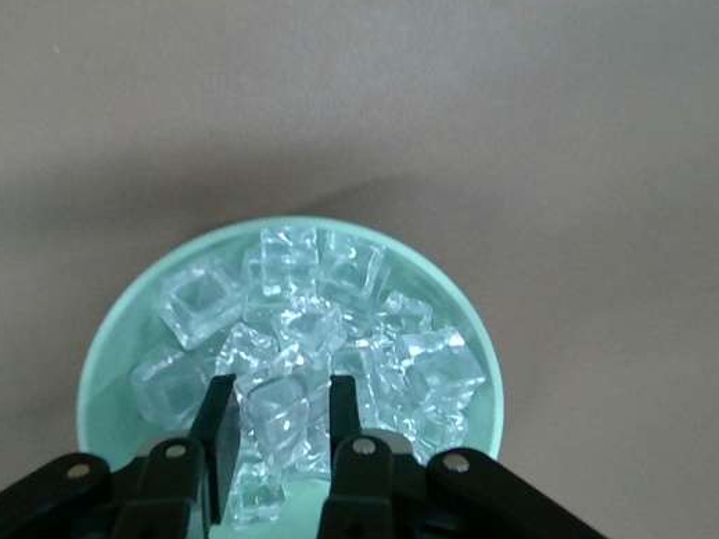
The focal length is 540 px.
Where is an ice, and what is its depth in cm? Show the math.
Location: (198, 301)
Edges: (165, 321), (236, 277)
Apparent size = √((236 − 165)² + (321 − 277)²) = 84 px
True size ≈ 2.9 cm
Distance = focal length × true size ÷ apparent size = 540 × 2.9 ÷ 84 = 18.6 cm
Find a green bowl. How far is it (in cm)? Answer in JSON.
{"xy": [112, 430], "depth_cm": 17.8}
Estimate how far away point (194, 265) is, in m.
0.176
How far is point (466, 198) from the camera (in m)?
0.214
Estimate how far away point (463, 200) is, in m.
0.214
